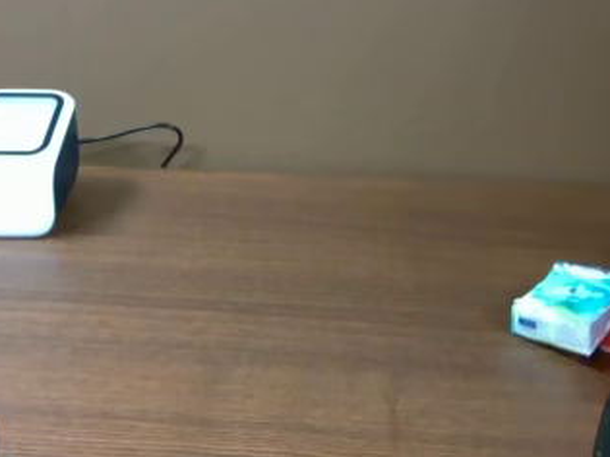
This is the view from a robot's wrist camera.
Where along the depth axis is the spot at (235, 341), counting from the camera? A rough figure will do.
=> About 16in.
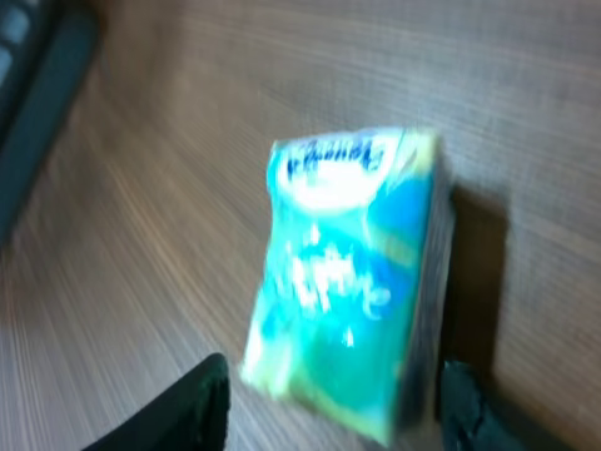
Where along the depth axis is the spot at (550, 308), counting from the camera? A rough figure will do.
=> About 4in.
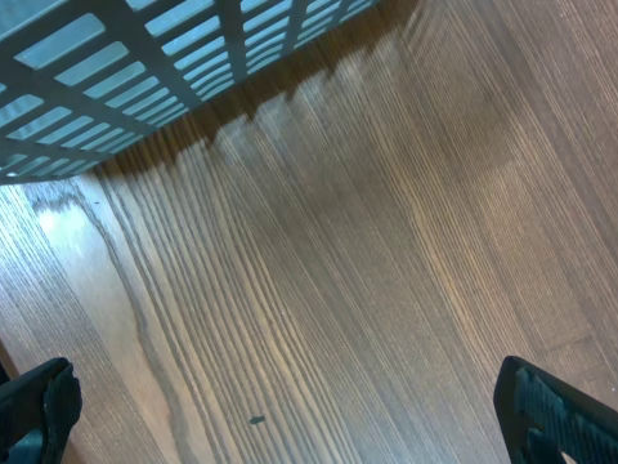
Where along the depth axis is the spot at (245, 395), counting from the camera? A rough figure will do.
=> About 14in.
